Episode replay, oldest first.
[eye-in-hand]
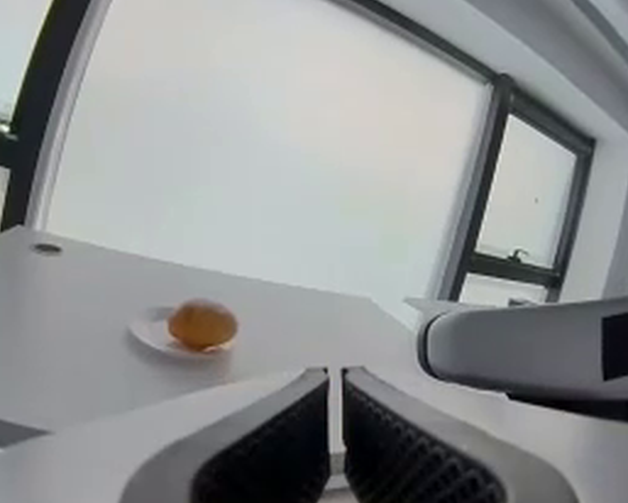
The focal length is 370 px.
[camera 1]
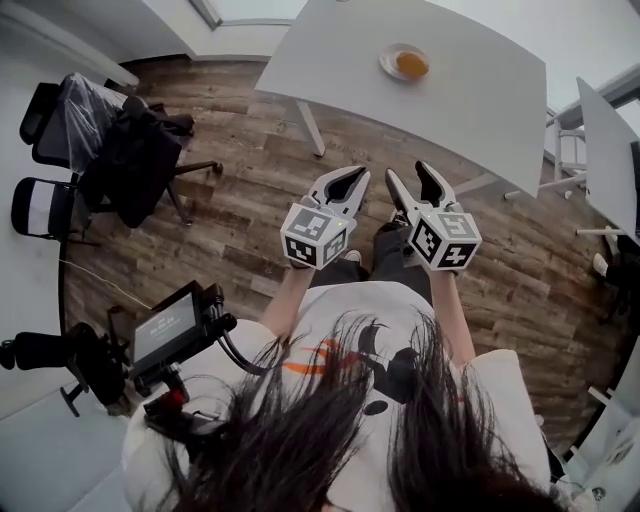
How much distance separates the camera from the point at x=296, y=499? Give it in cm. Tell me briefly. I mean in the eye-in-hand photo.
Depth: 9.7 cm.
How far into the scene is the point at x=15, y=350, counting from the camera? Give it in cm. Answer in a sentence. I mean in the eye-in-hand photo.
I'd say 35.6 cm.
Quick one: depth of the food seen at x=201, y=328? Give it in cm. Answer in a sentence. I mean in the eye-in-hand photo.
I'd estimate 48.6 cm.
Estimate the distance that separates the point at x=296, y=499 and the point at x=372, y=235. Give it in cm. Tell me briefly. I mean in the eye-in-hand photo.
About 136.5 cm apart.
